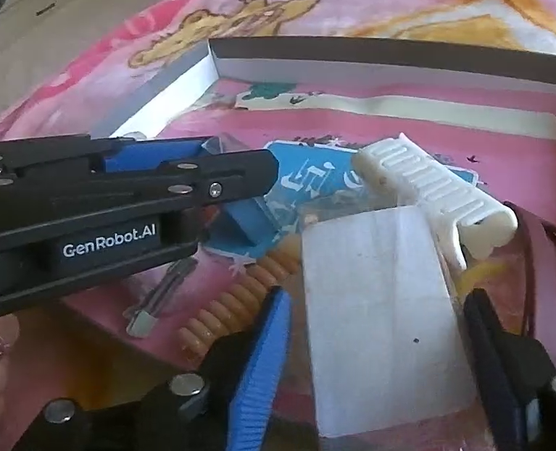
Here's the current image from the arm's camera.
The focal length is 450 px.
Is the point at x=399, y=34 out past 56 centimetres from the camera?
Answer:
no
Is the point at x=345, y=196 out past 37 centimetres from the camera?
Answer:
no
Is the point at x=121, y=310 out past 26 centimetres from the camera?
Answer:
no
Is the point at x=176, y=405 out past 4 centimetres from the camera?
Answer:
yes
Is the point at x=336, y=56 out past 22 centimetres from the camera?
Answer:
yes
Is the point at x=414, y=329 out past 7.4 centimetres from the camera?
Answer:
yes
